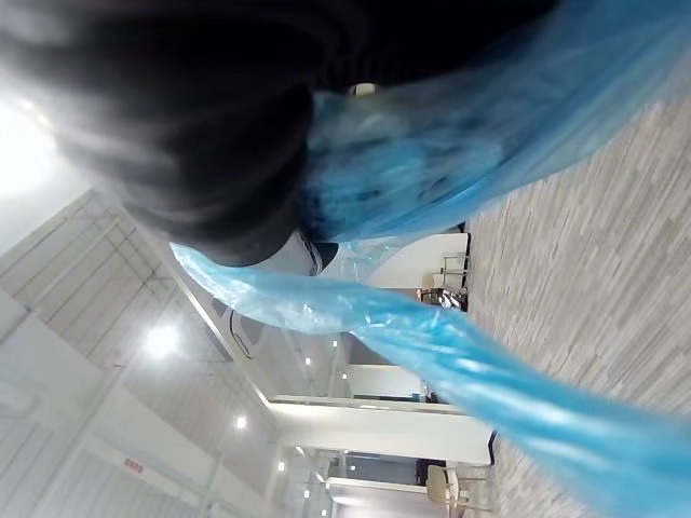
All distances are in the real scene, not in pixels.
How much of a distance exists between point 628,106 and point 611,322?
1310 mm

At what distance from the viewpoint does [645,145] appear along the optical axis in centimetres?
100.8

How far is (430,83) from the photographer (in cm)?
14.6

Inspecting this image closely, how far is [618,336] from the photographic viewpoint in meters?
1.103

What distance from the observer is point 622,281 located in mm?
1090

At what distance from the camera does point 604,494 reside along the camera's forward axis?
0.132 m

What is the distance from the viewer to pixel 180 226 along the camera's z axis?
9.0 cm

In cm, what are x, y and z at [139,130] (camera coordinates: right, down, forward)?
(-4.0, -2.8, 6.5)

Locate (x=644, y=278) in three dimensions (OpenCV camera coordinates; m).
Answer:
(0.953, 0.026, 1.005)

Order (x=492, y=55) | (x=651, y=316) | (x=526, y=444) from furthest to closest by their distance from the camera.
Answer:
1. (x=651, y=316)
2. (x=526, y=444)
3. (x=492, y=55)

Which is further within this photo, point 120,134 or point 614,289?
point 614,289

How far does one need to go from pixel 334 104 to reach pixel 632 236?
130.0 centimetres

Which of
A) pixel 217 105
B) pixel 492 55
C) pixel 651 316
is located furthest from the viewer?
pixel 651 316

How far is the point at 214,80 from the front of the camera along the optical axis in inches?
2.38

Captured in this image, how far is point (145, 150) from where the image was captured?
6.9 cm

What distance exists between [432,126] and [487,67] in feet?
0.101

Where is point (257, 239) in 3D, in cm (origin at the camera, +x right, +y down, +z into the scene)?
(-2.6, -1.0, 10.3)

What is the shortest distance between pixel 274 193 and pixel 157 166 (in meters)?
0.031

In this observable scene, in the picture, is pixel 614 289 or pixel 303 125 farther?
pixel 614 289

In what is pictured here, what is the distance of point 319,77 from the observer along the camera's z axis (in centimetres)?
7.5

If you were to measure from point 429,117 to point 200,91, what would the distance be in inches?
4.77

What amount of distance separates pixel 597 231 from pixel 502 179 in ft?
4.528

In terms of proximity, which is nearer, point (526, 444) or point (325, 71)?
point (325, 71)
